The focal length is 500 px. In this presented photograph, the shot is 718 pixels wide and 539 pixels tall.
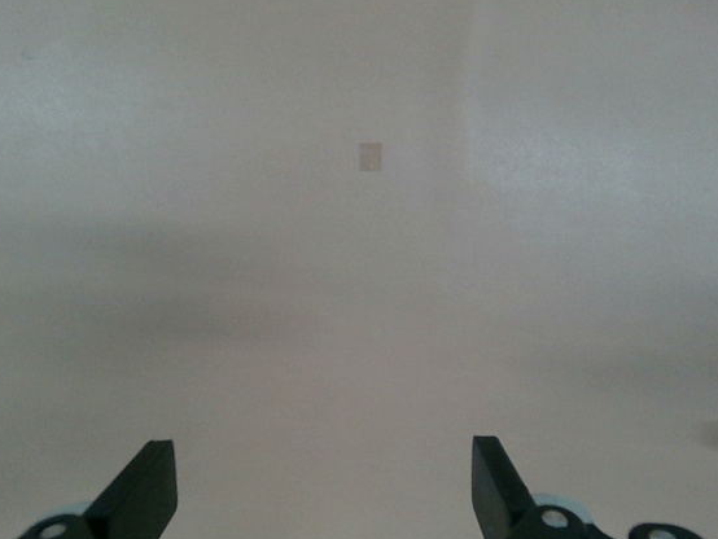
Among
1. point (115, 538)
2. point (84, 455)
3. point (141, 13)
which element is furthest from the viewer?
point (84, 455)

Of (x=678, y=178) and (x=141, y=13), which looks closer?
(x=141, y=13)

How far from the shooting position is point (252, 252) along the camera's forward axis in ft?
1.794

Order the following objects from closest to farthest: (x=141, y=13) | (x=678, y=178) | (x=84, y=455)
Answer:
(x=141, y=13)
(x=678, y=178)
(x=84, y=455)

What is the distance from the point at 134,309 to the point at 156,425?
0.454ft

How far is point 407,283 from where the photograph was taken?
1.821 ft

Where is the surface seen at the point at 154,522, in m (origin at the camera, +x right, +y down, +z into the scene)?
(-0.054, 0.067, 0.134)

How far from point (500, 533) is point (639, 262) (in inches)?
20.43

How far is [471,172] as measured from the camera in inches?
21.13

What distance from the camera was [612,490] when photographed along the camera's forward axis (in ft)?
1.970

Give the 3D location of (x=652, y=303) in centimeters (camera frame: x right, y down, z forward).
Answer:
(33.1, 3.8, 56.4)

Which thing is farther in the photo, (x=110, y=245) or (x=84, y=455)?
(x=84, y=455)

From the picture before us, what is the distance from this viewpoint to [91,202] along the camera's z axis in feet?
1.757

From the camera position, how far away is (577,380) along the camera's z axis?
577 mm

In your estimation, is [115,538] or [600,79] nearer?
[115,538]

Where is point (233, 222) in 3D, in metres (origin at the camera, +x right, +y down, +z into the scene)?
(-0.135, -0.051, 0.541)

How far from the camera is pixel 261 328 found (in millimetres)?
561

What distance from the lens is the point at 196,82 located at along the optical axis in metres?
0.517

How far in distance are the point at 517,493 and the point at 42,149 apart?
58.2 centimetres

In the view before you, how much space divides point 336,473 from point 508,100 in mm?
461

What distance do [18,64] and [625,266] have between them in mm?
684

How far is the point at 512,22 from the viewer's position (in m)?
0.512

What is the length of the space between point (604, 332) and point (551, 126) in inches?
9.39
